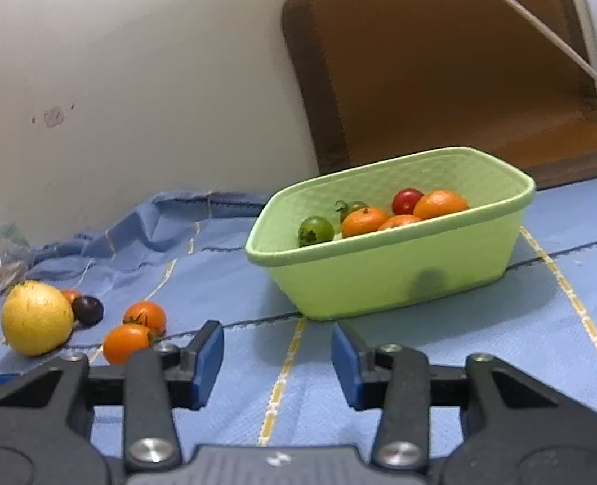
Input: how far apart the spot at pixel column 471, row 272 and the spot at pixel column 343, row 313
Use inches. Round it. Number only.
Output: 3
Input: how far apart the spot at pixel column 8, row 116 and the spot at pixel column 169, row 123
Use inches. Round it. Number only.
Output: 11
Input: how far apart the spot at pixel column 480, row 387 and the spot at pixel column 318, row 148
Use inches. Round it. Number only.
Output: 18
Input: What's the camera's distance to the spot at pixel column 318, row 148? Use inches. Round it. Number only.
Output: 20
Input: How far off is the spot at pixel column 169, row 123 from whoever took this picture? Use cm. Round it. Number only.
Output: 51
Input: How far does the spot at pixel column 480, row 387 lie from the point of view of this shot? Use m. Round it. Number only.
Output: 0.08
